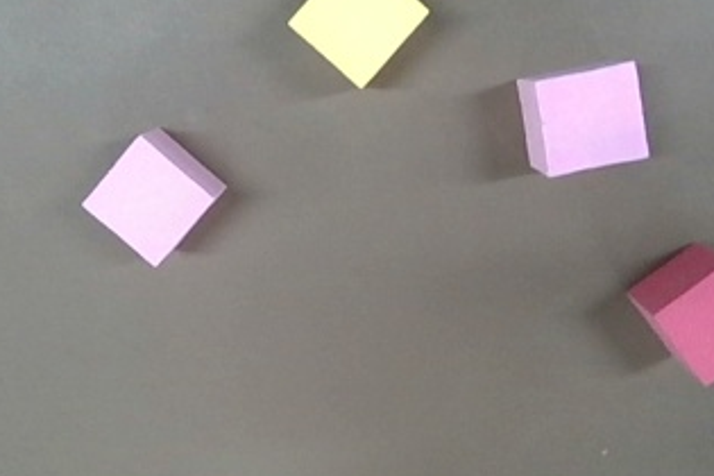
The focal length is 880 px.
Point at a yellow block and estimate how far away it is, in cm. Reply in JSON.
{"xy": [363, 14], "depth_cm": 52.9}
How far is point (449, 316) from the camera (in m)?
0.620
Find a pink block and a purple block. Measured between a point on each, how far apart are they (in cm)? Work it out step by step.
Pink block: pixel (157, 191), depth ~ 55.1 cm
Purple block: pixel (583, 119), depth ~ 53.6 cm
Offset in the image plane ~ 26.6 cm
Depth offset = 55.1 - 53.6 = 1.5 cm
Total distance = sqrt(offset in the image plane**2 + depth offset**2) = sqrt(26.6**2 + 1.5**2) = 26.6 cm
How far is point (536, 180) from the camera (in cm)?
60.3
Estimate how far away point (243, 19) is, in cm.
59.1
